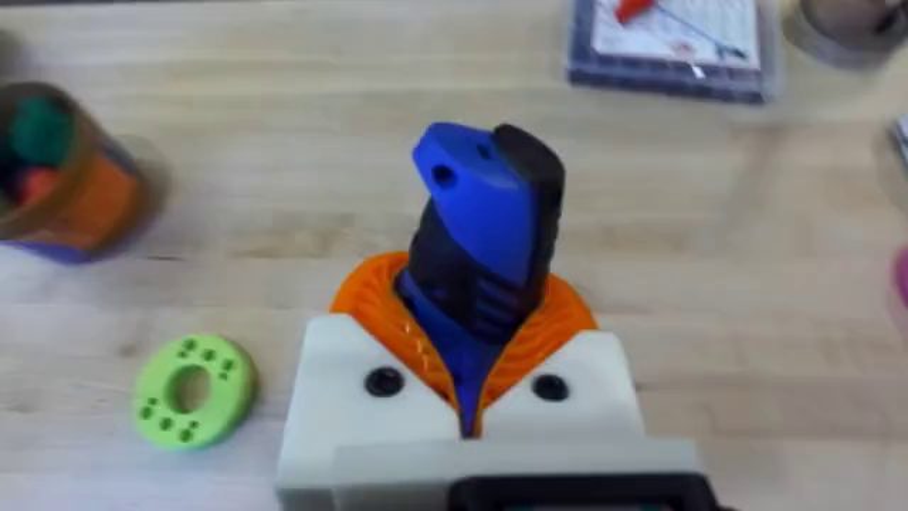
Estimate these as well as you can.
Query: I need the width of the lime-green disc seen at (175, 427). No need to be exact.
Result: Around 91 mm across.
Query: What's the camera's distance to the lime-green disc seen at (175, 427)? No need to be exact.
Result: About 393 mm from the camera.
